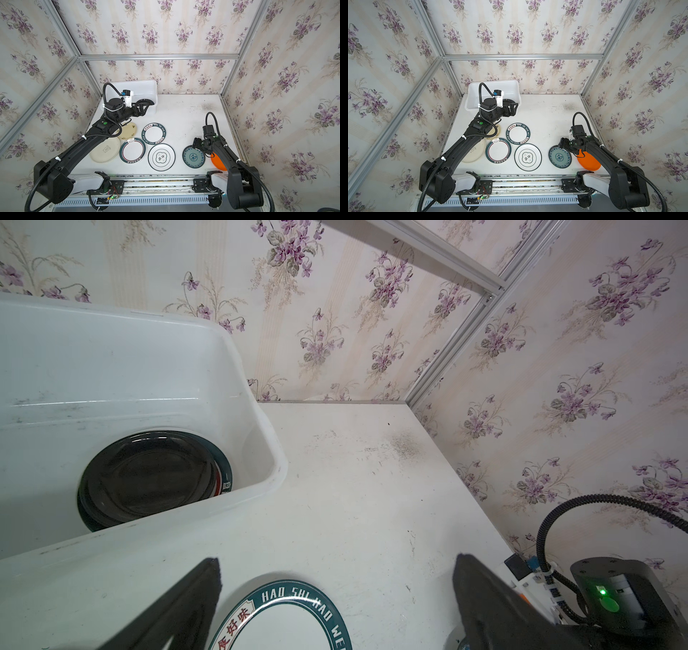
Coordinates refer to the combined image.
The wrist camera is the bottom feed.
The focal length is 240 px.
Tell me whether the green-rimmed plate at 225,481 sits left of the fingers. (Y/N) Y
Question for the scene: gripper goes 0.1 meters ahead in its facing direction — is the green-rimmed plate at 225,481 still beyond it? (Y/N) Y
